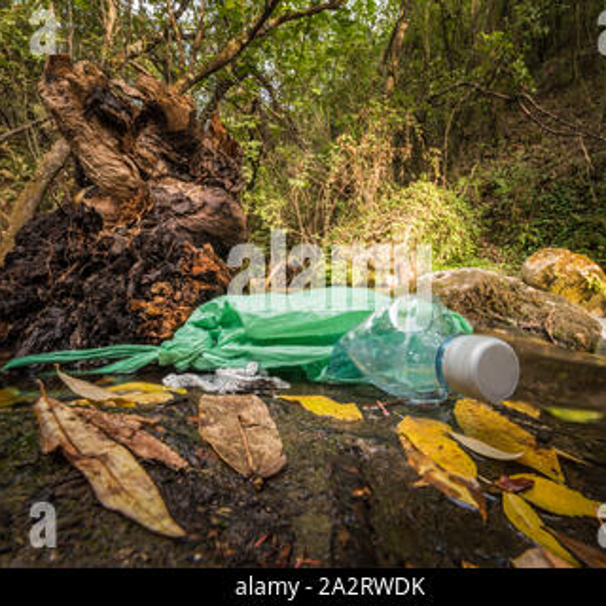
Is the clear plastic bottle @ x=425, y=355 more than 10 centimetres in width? Nope
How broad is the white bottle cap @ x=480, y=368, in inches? 1.3 inches
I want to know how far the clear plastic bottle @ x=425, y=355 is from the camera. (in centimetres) 23.9 centimetres
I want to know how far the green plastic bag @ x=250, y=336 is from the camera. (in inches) 10.1 inches
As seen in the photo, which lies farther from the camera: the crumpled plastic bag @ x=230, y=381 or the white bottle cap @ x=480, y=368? The crumpled plastic bag
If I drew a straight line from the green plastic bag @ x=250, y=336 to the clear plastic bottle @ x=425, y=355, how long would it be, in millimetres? 115 millimetres
